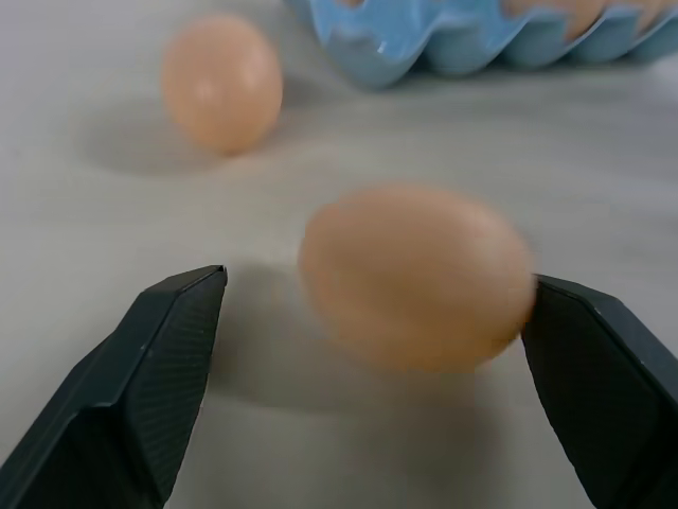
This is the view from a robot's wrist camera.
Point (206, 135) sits 13cm from the camera.
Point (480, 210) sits 8cm from the camera.
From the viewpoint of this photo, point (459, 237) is 8cm away.
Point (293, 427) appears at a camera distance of 9cm.
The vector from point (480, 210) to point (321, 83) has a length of 13cm.
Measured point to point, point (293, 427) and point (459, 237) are 5cm apart.
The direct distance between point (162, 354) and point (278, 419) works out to 3cm.
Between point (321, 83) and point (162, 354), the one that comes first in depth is point (162, 354).
